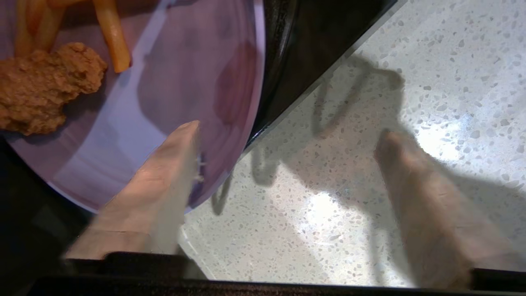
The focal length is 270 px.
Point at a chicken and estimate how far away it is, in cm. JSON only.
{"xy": [44, 78], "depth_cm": 15.4}
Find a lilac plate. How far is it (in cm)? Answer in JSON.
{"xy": [192, 80], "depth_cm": 15.0}
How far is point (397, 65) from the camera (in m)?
0.15
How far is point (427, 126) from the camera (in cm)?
15.3
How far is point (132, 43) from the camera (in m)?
0.15
